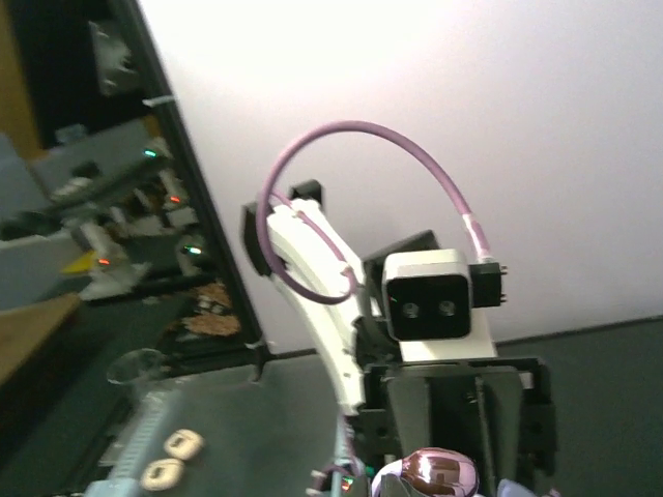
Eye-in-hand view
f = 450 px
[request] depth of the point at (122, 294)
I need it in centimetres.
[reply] 135.3
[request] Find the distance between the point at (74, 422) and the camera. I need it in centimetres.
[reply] 210.2
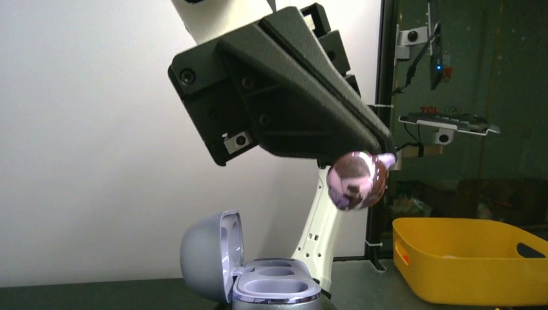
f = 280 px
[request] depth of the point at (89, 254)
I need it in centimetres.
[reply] 68.7
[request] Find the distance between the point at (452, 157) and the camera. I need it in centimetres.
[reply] 271.6
